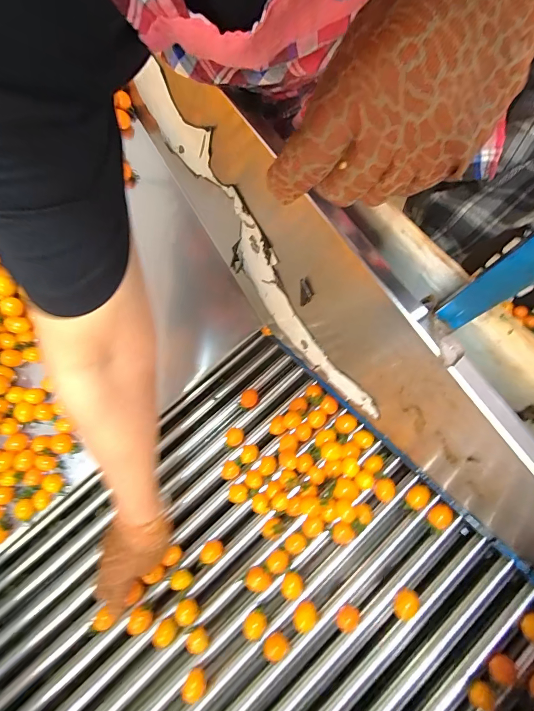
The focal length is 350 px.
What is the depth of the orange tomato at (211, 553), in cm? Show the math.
Edge pixels: (211, 540), (211, 564)
True size ≈ 3.2 cm
Apparent size = 564 − 540 = 24 px
Depth = focal length × true size ÷ apparent size = 350 × 3.2 ÷ 24 = 46.7 cm
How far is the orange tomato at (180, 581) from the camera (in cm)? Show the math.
Edge pixels: (170, 580), (192, 580)
True size ≈ 2.9 cm
Apparent size = 192 − 170 = 22 px
Depth = focal length × true size ÷ apparent size = 350 × 2.9 ÷ 22 = 46.1 cm
